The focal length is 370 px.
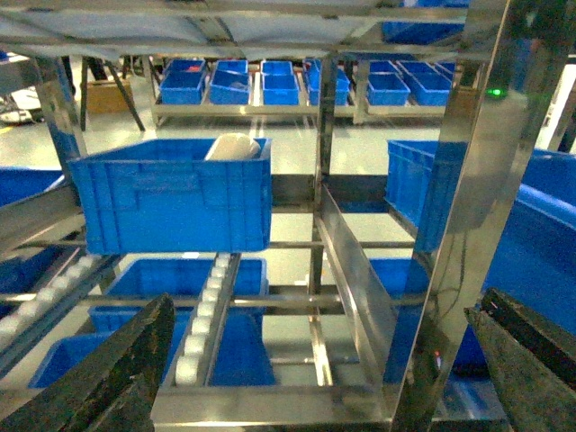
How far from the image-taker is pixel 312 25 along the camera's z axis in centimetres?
47.8

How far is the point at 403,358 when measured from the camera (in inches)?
11.85

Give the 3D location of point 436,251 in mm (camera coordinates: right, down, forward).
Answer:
(89, 16, 234)

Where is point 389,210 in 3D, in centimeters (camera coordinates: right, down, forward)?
(24.2, -4.3, 96.3)

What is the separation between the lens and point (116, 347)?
0.076 meters

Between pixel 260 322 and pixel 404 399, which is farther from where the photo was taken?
pixel 260 322

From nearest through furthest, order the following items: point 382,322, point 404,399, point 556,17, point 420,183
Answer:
point 556,17 → point 404,399 → point 382,322 → point 420,183

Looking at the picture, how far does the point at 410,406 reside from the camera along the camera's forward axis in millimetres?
311

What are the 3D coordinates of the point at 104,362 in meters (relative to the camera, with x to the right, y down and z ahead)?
(-0.038, 0.027, 0.073)

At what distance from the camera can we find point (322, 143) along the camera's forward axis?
3.072 feet

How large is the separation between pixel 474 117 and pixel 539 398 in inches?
5.94

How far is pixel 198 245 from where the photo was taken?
62.0cm

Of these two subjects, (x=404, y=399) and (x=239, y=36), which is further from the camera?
(x=239, y=36)

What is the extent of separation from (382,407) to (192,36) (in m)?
0.559

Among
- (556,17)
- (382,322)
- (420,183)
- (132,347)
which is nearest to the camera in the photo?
(132,347)

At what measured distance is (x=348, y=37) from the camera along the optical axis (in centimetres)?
57.1

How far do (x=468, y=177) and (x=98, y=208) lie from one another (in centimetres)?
56.6

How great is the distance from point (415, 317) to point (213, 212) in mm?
409

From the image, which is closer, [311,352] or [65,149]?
[65,149]

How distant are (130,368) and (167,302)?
0.072 feet

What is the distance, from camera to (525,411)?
0.277 feet

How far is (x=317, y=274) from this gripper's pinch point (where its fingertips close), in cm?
106.2

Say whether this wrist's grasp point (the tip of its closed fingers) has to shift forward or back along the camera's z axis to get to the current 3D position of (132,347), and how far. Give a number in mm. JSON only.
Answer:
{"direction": "back", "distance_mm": 23}

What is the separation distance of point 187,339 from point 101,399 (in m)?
0.381

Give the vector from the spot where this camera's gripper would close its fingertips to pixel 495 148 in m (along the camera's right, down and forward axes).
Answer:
(0.097, -0.065, 0.094)

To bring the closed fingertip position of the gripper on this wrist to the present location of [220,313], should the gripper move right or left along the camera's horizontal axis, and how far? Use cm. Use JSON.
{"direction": "left", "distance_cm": 11.3}

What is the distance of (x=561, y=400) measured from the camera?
2.91 inches
